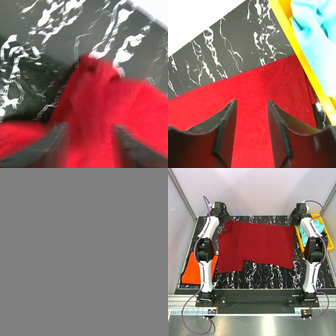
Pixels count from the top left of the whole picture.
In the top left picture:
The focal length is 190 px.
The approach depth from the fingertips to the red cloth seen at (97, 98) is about 92 millimetres.
